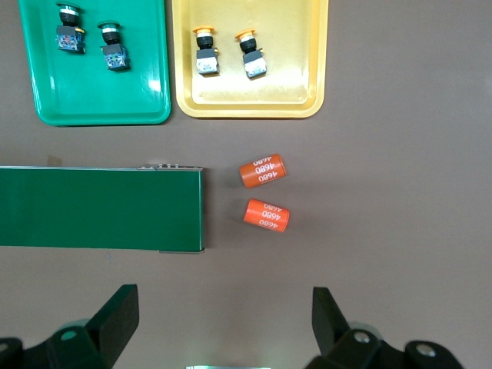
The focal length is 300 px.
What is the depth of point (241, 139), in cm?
57.3
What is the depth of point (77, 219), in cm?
53.9
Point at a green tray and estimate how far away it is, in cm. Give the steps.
Position in the image: (75, 92)
Edges: (28, 63), (167, 60)
Span in the image = √((167 − 28)² + (63 − 60)²) = 139 px
Real span ≈ 25.4 cm
Distance = focal length × real span ÷ span in the image = 300 × 25.4 ÷ 139 = 54.8 cm
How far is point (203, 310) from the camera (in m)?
0.650
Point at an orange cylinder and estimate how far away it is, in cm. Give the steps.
Position in the image: (267, 169)
Edges: (242, 178), (283, 163)
Span in the image = √((283 − 242)² + (178 − 163)²) = 44 px
Real span ≈ 7.9 cm
Distance = focal length × real span ÷ span in the image = 300 × 7.9 ÷ 44 = 53.9 cm
